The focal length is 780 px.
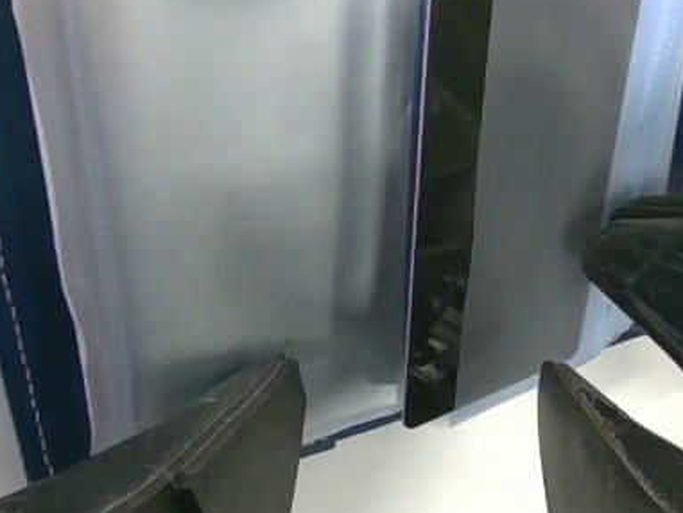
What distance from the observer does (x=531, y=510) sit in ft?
0.71

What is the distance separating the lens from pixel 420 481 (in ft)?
0.62

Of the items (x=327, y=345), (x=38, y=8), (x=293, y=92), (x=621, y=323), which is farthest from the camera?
(x=621, y=323)

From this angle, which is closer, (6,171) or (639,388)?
(6,171)

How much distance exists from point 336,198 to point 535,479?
4.48 inches

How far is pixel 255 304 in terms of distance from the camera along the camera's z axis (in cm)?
14.6

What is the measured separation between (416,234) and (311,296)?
0.94 inches

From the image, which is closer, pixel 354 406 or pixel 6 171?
pixel 6 171

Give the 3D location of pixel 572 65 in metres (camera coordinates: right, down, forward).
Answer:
(0.046, -0.037, 0.150)

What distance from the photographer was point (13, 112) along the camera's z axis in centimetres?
11.6

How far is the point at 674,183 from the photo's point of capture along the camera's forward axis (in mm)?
187

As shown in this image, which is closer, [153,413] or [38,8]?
[38,8]

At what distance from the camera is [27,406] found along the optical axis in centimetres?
13.2

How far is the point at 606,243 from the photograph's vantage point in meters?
0.15

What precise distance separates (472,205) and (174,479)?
0.272 ft

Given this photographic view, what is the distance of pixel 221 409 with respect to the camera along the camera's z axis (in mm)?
113

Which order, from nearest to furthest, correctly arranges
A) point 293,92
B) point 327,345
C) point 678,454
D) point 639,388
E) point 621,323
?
point 678,454 < point 293,92 < point 327,345 < point 621,323 < point 639,388

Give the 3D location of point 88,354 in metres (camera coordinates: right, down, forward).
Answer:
(-0.041, 0.016, 0.132)

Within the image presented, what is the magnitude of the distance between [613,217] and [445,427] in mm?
65

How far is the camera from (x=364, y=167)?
14.7 centimetres

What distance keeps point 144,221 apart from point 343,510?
0.09 m

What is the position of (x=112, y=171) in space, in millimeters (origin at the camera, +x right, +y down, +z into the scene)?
(-34, -13, 121)

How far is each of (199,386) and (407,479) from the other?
0.221 ft
